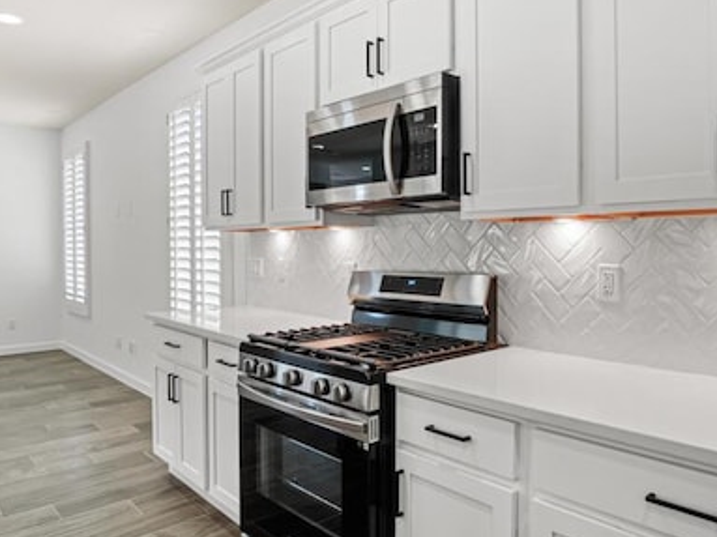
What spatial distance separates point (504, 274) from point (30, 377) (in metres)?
5.58

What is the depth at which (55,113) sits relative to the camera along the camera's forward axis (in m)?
6.60

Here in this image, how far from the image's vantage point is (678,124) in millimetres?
1499

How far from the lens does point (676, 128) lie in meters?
1.50

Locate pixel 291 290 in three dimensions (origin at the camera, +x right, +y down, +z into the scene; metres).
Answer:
(-0.40, 0.13, 3.54)

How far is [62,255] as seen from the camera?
7580mm

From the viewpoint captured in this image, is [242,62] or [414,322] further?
[242,62]

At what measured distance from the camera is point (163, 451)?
3.48m

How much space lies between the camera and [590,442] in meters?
1.39

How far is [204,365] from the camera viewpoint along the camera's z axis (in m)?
2.95

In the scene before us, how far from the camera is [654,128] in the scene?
5.08 feet

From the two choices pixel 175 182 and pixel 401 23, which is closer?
pixel 401 23

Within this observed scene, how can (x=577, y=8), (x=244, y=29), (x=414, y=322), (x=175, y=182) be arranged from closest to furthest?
(x=577, y=8) → (x=414, y=322) → (x=244, y=29) → (x=175, y=182)

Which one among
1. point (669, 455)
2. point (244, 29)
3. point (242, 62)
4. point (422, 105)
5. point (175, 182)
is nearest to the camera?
point (669, 455)

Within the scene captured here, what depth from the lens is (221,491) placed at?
2.92m

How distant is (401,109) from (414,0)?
1.41 ft

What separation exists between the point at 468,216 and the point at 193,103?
9.81ft

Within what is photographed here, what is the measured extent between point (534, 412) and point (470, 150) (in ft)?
3.15

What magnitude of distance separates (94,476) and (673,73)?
364 centimetres

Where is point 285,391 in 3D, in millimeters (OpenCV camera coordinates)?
(-271, 463, 2254)

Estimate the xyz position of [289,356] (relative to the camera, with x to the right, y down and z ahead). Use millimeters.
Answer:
(-256, 329, 2243)

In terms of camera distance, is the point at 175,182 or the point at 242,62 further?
the point at 175,182

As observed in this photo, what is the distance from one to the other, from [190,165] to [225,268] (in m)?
0.91
